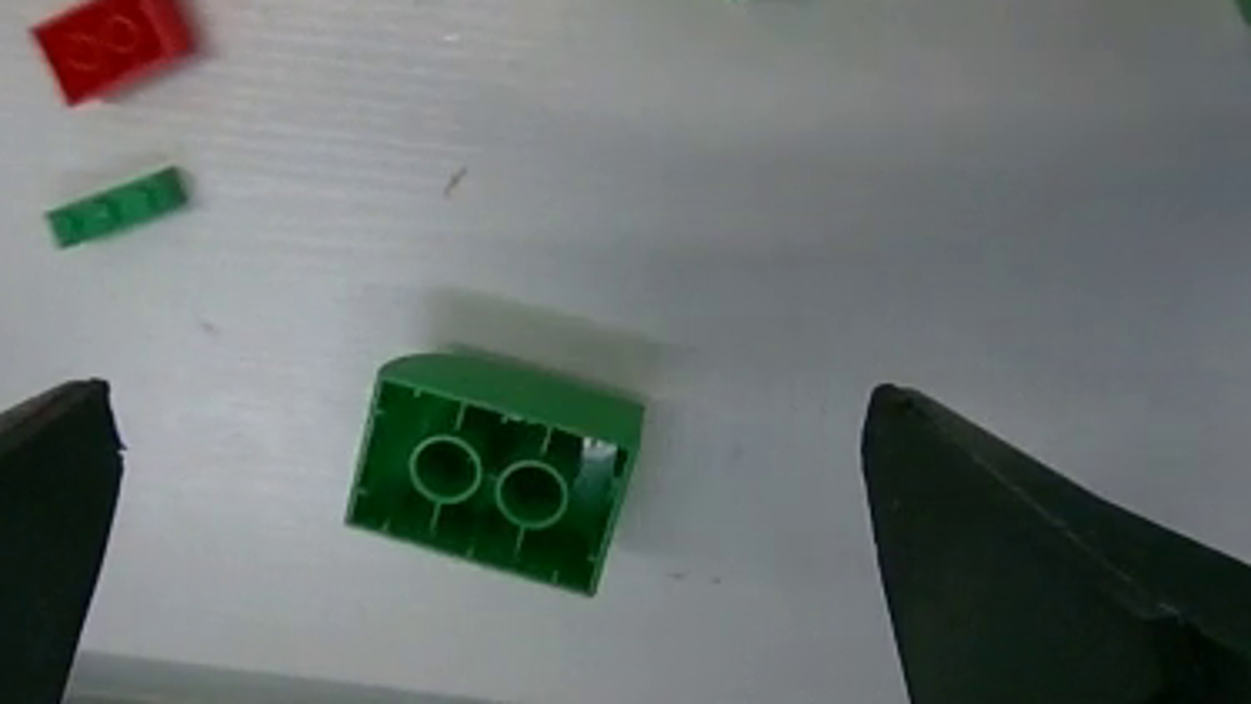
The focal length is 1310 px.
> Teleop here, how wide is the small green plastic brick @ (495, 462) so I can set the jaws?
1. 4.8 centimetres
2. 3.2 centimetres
1. 4.8 centimetres
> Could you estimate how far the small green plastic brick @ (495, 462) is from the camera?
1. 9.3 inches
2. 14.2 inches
1. 9.3 inches
